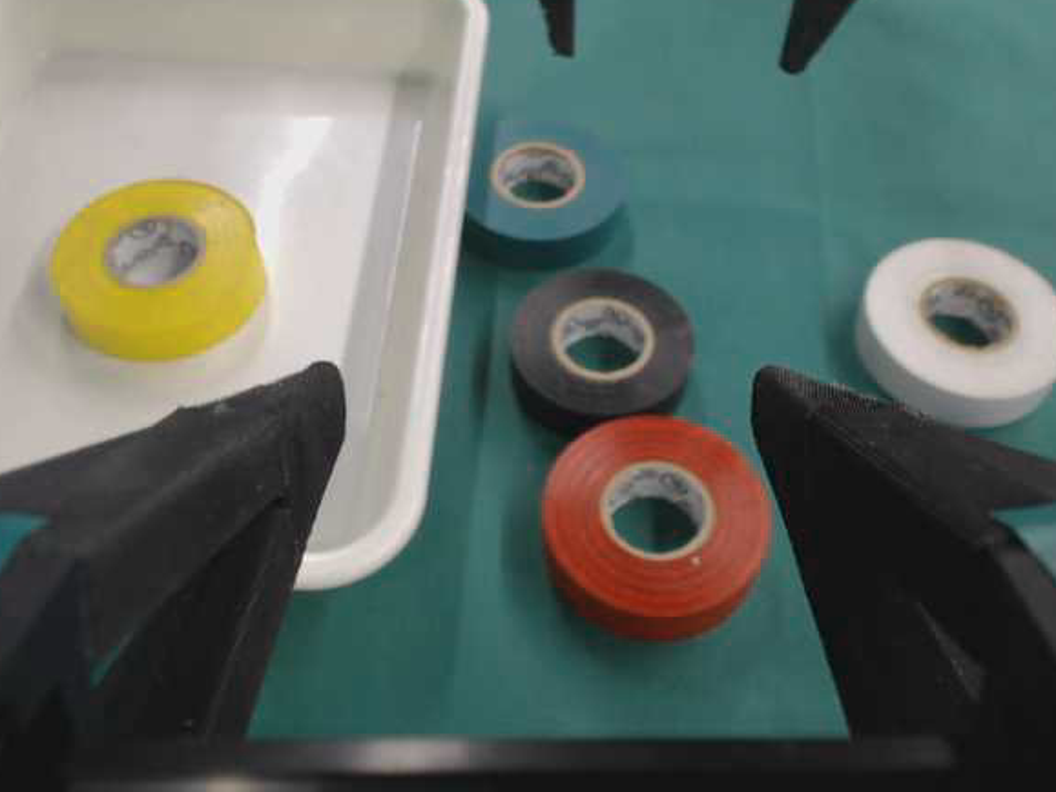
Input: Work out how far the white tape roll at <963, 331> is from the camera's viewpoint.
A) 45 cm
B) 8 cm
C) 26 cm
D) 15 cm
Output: A) 45 cm
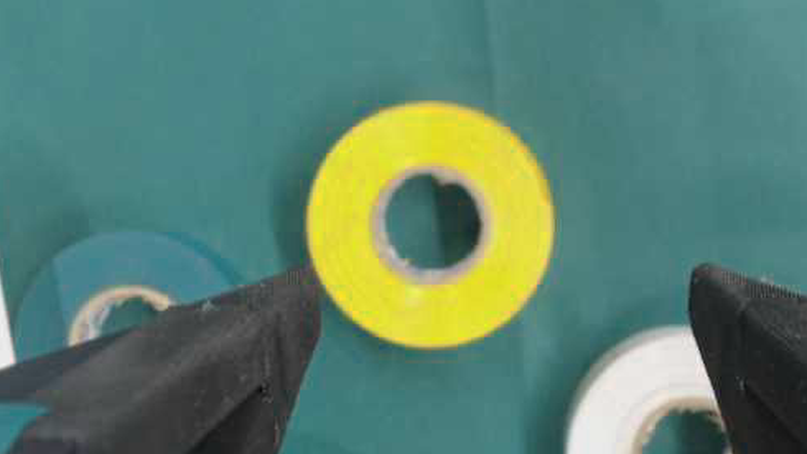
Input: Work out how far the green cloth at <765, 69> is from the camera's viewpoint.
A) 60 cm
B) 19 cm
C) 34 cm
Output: C) 34 cm
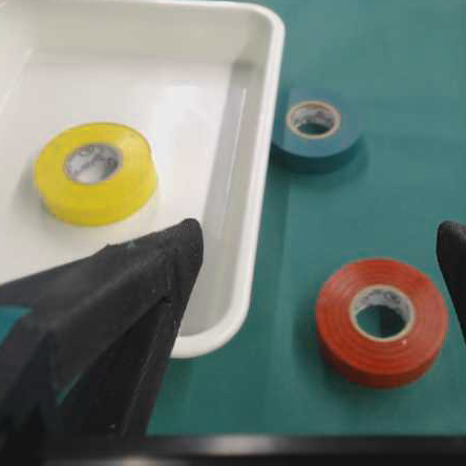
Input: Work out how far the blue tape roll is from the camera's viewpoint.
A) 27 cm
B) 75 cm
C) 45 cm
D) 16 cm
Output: C) 45 cm
